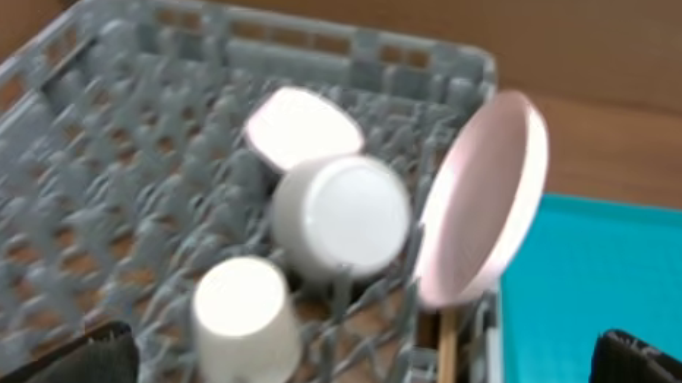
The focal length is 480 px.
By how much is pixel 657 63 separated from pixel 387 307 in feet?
1.636

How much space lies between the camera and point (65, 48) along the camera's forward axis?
1.776ft

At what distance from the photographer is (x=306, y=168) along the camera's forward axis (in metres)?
0.383

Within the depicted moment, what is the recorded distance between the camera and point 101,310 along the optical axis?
39.8cm

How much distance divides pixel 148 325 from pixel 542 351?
33.7cm

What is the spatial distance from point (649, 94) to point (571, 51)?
0.447ft

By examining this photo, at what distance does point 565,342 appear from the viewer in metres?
0.418

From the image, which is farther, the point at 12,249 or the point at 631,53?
the point at 631,53

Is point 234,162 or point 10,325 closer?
point 10,325

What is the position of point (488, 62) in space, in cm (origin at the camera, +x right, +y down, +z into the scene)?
(16.7, -14.7, 52.8)

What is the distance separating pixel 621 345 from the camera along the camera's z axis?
0.084 metres

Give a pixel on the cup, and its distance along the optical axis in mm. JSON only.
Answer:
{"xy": [246, 319], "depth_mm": 297}

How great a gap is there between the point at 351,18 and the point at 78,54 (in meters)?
0.336

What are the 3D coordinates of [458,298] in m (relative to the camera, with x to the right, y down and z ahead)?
(0.082, 0.075, 0.328)

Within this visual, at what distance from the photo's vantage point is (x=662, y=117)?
25.44 inches

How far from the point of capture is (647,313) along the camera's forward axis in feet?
1.442

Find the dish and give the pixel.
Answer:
(485, 202)

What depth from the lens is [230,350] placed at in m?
0.300

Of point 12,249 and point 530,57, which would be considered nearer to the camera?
point 12,249
